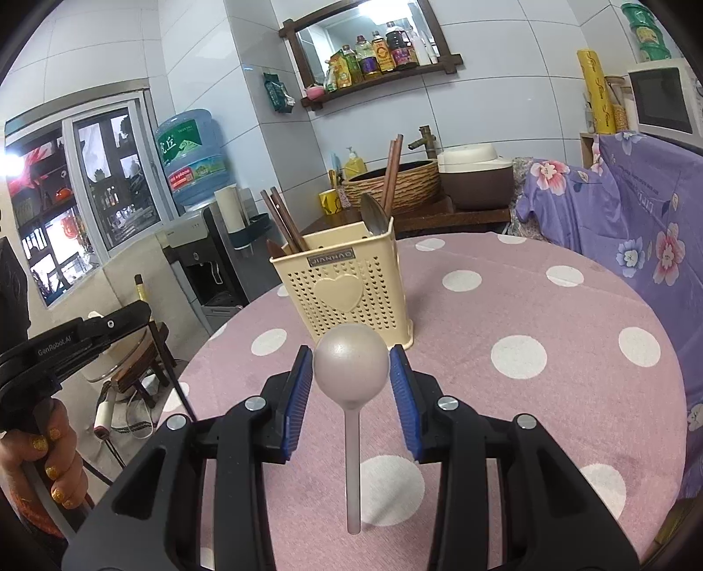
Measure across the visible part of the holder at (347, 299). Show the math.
True span ≈ 13.3 cm
Edges: (293, 302), (401, 282)
Span in pixels = √((401 − 293)² + (302 − 282)²) = 110 px
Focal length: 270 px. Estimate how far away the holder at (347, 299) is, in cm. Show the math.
Distance = focal length × true span ÷ span in pixels = 270 × 13.3 ÷ 110 = 32.6 cm
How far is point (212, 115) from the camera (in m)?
0.901
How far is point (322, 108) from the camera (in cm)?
112.8
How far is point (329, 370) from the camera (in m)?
0.118
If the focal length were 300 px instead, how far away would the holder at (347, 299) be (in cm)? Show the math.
Distance = focal length × true span ÷ span in pixels = 300 × 13.3 ÷ 110 = 36.3 cm
